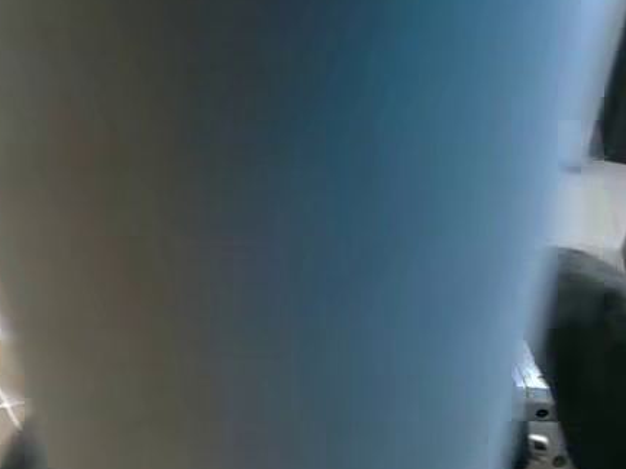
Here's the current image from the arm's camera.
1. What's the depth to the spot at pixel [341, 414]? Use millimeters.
62 millimeters
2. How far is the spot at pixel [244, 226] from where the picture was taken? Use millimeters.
51 millimeters
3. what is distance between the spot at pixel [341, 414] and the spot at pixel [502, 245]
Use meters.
0.024 meters
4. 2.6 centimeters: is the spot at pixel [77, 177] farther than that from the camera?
yes
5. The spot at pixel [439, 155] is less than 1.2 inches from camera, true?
no
